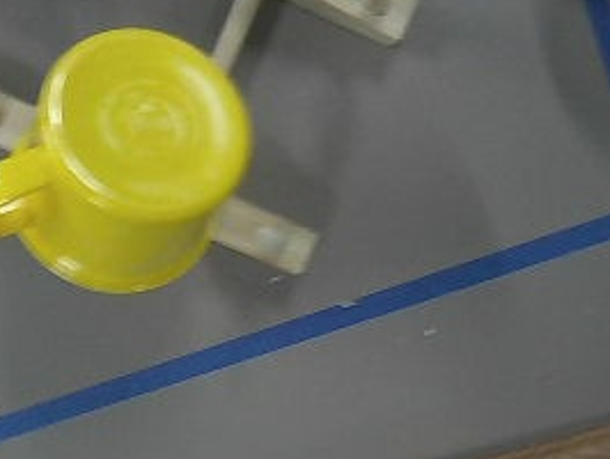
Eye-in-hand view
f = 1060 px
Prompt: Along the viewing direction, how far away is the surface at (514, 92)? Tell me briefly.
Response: About 0.420 m from the camera.

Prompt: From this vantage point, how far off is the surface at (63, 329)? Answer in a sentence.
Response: I'd estimate 0.439 m.

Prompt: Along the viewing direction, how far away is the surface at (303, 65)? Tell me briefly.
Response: About 0.426 m.

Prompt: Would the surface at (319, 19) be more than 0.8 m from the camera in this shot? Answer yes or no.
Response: No

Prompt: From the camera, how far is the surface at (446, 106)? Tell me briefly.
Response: Approximately 0.422 m.

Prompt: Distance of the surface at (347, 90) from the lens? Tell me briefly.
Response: Somewhere near 0.425 m.

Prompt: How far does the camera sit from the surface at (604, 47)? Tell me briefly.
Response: 0.417 m, roughly.

